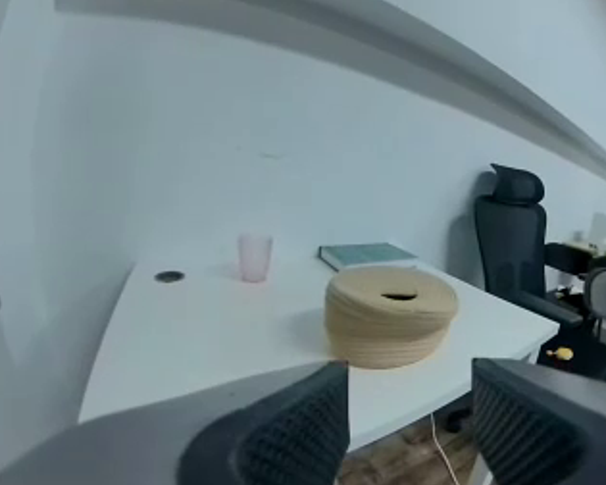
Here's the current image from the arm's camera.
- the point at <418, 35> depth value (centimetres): 70.5
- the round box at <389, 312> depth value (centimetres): 37.3
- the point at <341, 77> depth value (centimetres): 76.1
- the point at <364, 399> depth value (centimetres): 34.1
